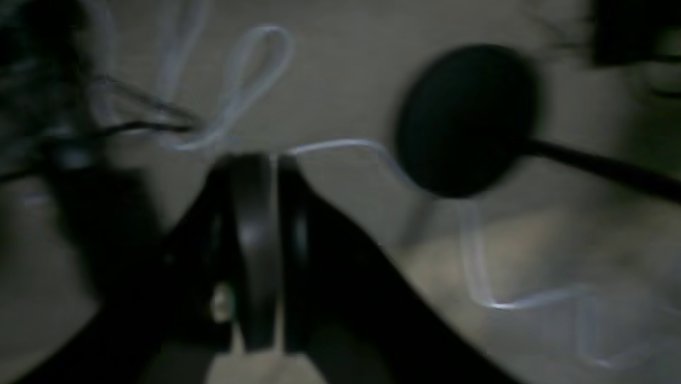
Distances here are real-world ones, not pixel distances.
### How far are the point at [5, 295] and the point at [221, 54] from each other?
It's about 6.6 in.

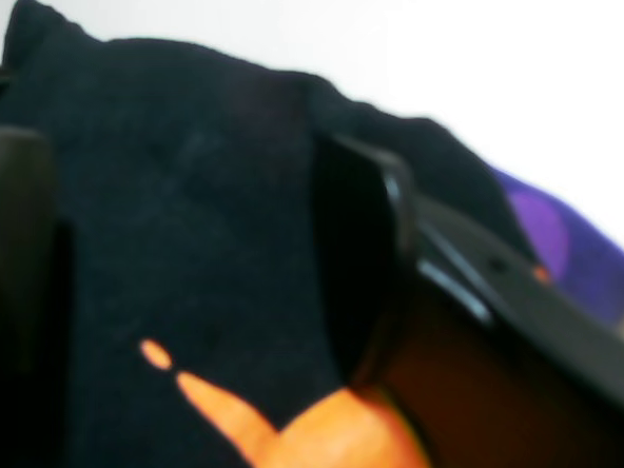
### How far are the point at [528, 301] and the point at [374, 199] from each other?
It's about 1.0 in.

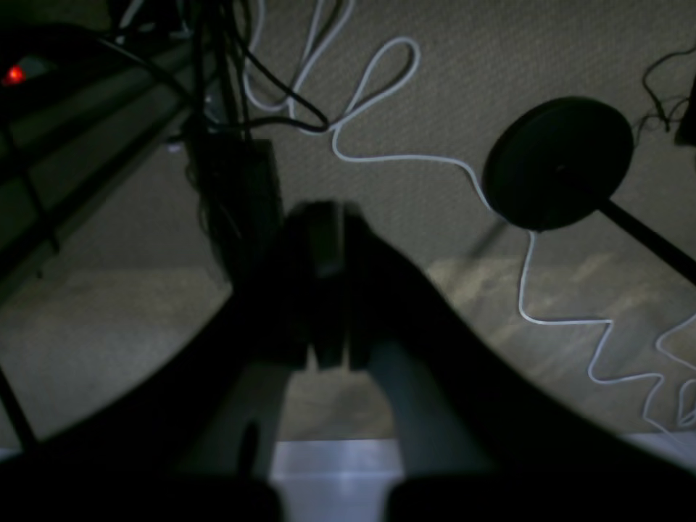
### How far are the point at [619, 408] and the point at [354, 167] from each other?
It's about 37.7 in.

